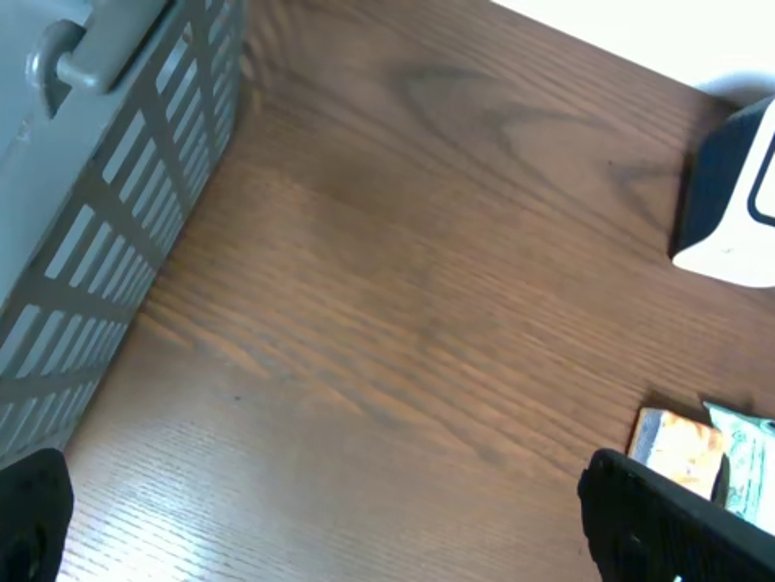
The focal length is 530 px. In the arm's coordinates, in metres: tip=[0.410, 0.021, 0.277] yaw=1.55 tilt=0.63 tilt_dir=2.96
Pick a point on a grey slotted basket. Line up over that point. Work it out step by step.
Grey slotted basket: at (26, 388)
Spot straight below the gripper: (271, 408)
Offset right in the picture ≈ -0.098 m
Offset up in the picture ≈ 0.014 m
Picture right, in the arm's axes = (cos(yaw), sin(yaw)) = (cos(1.55), sin(1.55)) = (0.021, 1.000)
Picture up, in the arm's axes = (-sin(yaw), cos(yaw)) = (-1.000, 0.021)
Move = offset right × picture right + offset up × picture up = -0.098 × (0.021, 1.000) + 0.014 × (-1.000, 0.021) = (-0.016, -0.098) m
New position = tip + move = (0.410, 0.021) + (-0.016, -0.098) = (0.394, -0.077) m
Length of the move = √((-0.016)² + (-0.098)²) = 0.099 m
Already lined up (within 0.02 m)? 0.099 ≥ 0.02, so no
